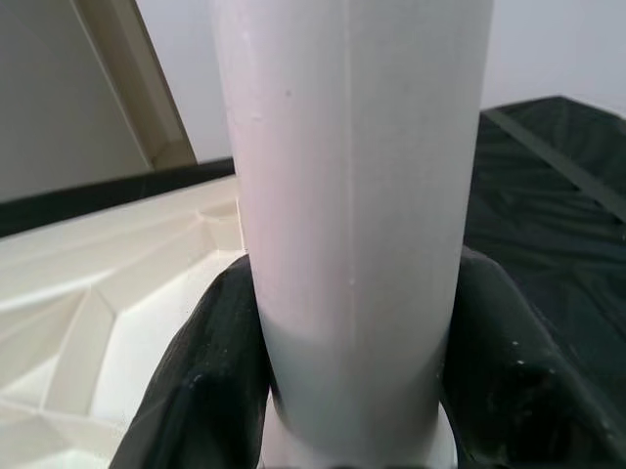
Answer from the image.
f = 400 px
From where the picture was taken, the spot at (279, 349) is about 6.5 cm away.
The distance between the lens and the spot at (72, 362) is 22.7 cm.
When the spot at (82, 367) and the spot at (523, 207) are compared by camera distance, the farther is the spot at (523, 207).
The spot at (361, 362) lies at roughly 6.1 cm from the camera.
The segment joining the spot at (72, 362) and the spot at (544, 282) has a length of 28.8 cm.
